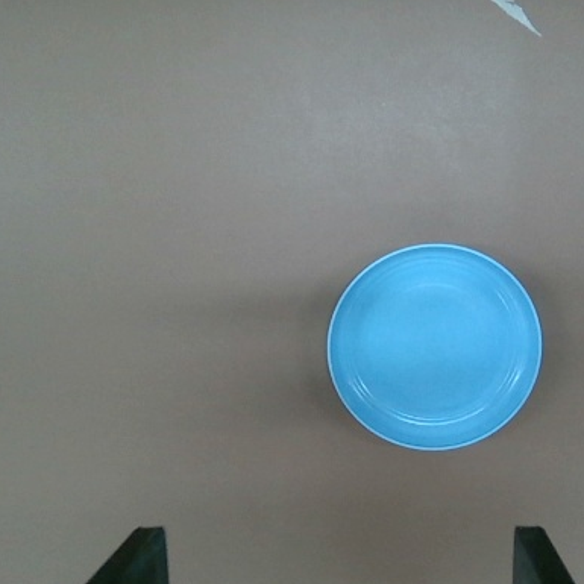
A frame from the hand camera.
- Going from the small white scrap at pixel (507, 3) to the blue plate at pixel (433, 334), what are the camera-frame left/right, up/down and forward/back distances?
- left 5.9 cm, then down 28.5 cm, then forward 5.5 cm
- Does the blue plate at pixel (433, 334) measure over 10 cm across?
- yes
